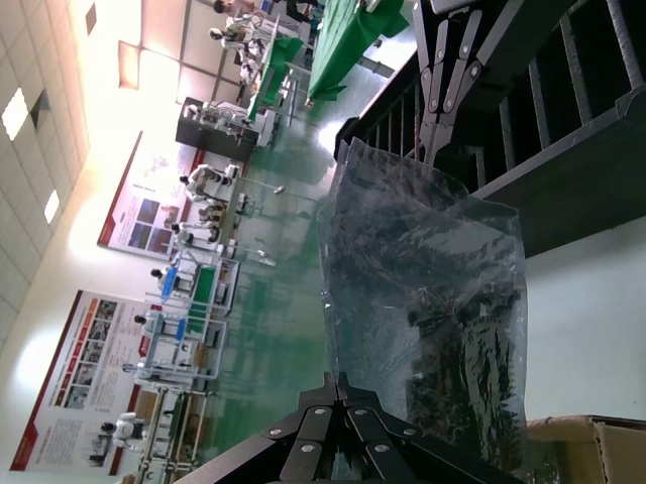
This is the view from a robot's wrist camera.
Who's farther from the camera here, pixel (93, 320) or pixel (220, 54)?

Pixel (220, 54).

Who's farther from the camera here, pixel (155, 454) or pixel (34, 287)?

Pixel (34, 287).

I need to know if pixel (187, 391) is closer than 12m to the camera.

Yes.

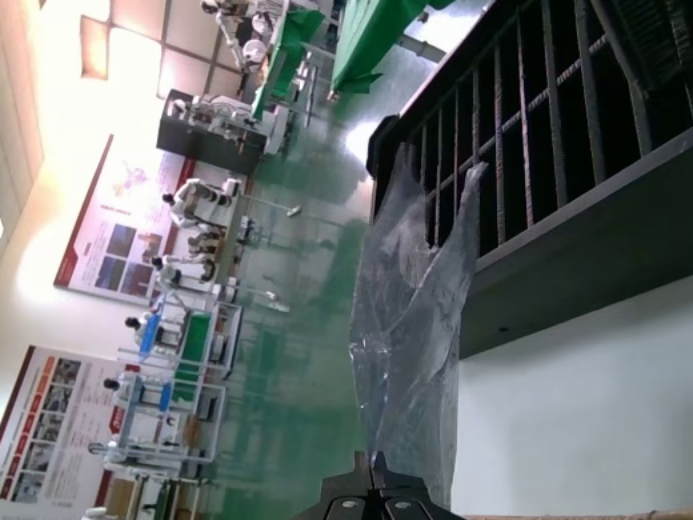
Who's farther from the camera here, pixel (675, 430) or pixel (76, 280)?

Pixel (76, 280).

Who's farther from the camera here, pixel (291, 176) or pixel (251, 411)?

Pixel (291, 176).

I need to know if pixel (125, 294) is closer than 10m to the camera.

Yes.

